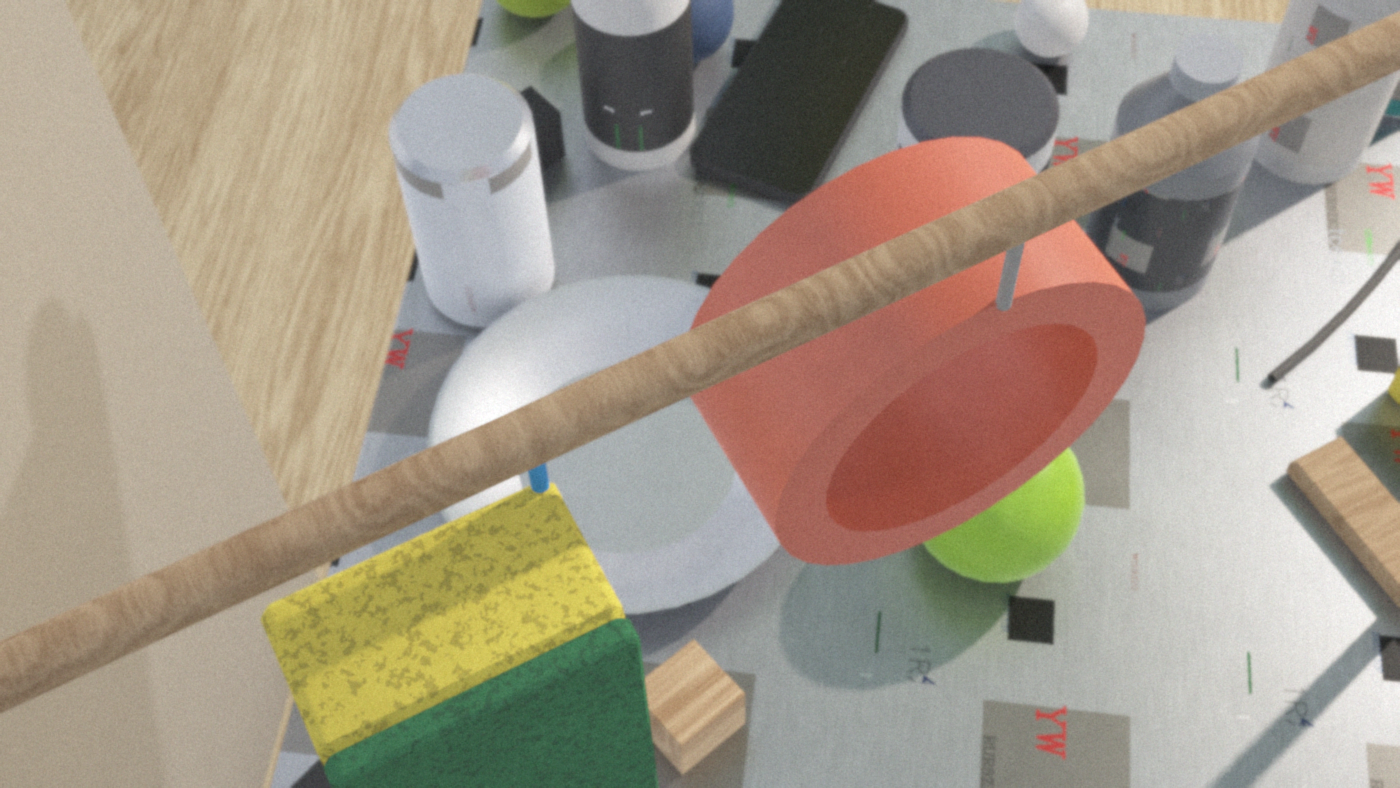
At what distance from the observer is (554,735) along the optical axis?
0.347 meters

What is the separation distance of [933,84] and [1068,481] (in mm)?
200

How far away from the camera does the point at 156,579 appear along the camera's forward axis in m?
0.312

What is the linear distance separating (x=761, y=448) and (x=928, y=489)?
71 mm

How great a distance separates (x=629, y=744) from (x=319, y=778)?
16.00 inches

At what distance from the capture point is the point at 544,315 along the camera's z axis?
0.881 metres

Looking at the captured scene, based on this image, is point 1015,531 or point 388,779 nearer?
point 388,779

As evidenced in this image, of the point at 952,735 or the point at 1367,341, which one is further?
the point at 1367,341

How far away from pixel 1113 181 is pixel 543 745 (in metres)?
0.160

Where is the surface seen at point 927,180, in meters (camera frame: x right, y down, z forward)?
(0.052, -0.049, 0.405)

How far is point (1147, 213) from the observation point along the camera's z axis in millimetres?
841

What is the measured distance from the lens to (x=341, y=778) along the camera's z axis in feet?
1.043

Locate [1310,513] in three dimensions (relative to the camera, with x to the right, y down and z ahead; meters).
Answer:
(0.287, 0.056, 0.835)

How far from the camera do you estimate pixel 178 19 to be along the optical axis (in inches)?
89.06

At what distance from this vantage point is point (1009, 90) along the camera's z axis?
0.835 metres

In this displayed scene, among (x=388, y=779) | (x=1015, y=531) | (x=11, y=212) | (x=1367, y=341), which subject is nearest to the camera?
(x=388, y=779)

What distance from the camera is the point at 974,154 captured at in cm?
41.6

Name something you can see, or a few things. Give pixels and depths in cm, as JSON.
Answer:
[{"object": "bottle", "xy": [1185, 205], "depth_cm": 82.9}, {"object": "can", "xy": [473, 195], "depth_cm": 80.9}]
